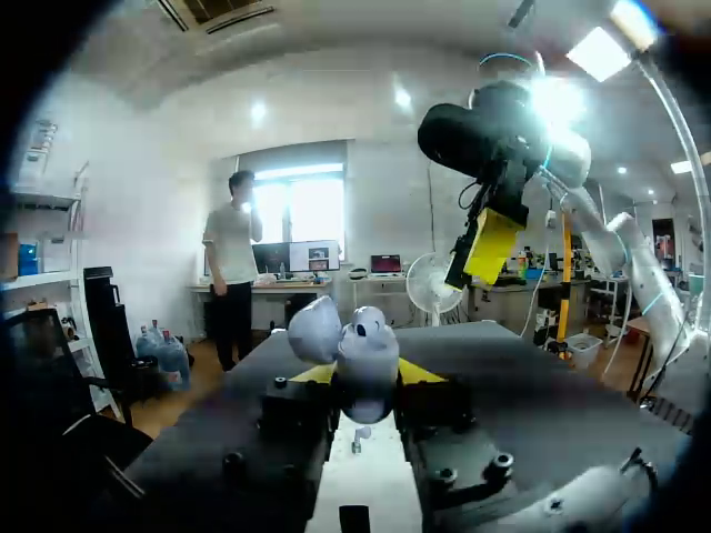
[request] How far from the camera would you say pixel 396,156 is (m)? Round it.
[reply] Around 2.7 meters
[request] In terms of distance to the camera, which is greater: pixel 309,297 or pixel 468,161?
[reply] Pixel 309,297
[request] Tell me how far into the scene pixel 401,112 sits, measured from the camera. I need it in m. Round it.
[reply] Around 2.2 meters
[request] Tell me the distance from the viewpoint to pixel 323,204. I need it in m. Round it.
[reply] Around 2.9 meters
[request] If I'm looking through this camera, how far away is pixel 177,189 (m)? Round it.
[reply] Around 1.9 meters
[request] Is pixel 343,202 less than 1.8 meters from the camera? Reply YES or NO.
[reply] NO
